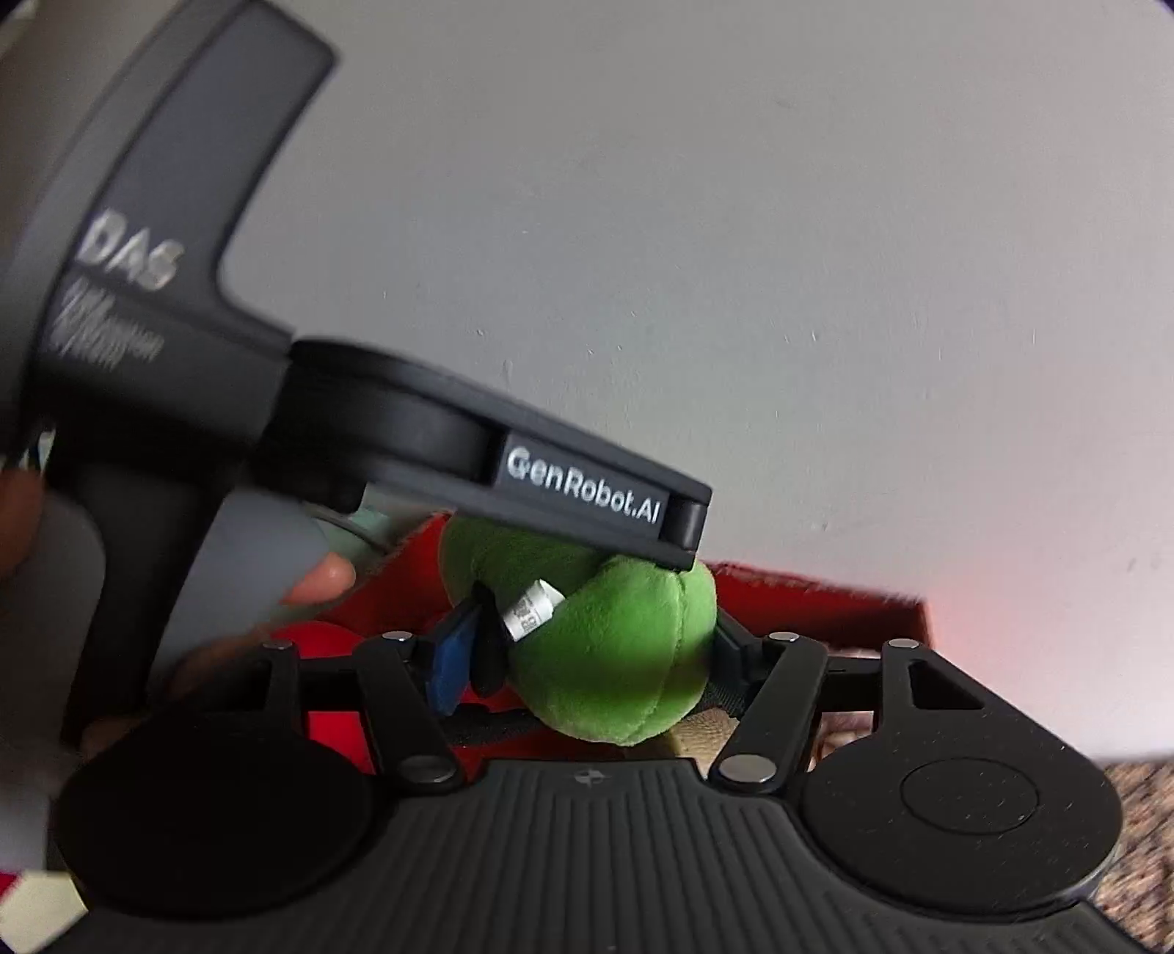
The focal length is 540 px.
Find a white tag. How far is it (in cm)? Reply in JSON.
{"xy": [540, 601], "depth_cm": 11.7}
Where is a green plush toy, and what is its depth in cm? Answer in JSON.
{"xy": [617, 667], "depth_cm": 11.2}
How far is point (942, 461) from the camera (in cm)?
25.6
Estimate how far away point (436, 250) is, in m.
0.307
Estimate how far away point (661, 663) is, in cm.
11.1
